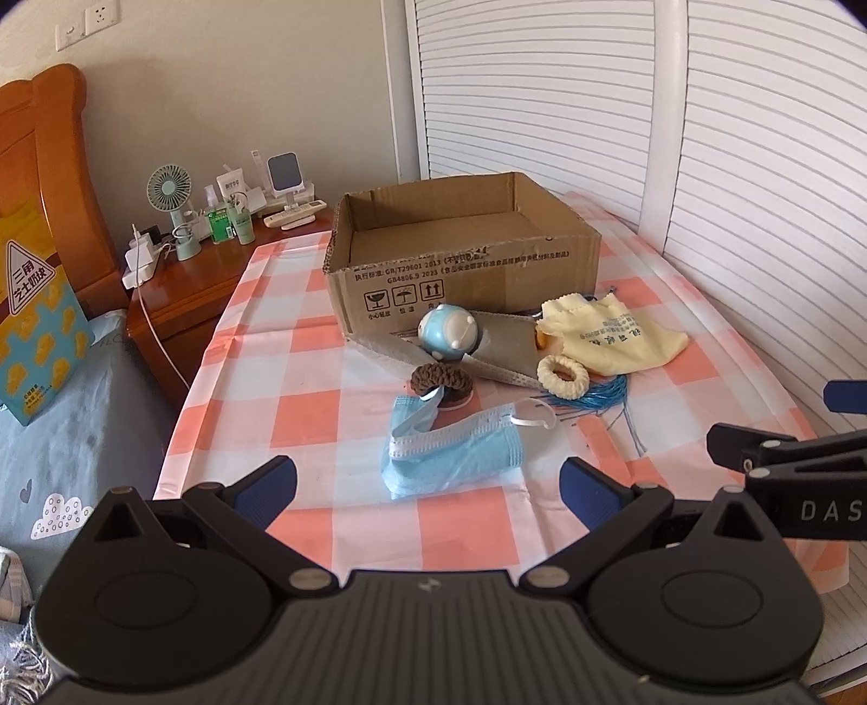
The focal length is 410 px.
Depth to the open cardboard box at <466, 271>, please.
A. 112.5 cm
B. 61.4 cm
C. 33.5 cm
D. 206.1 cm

C

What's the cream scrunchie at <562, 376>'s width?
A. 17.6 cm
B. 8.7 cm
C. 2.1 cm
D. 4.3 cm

D

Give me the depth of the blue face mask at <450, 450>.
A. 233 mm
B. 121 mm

A

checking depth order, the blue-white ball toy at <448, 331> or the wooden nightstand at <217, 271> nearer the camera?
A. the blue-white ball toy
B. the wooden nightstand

A

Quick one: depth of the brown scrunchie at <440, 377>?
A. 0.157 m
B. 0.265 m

B

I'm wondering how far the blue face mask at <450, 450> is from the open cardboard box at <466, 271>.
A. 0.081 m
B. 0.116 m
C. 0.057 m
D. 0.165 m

D

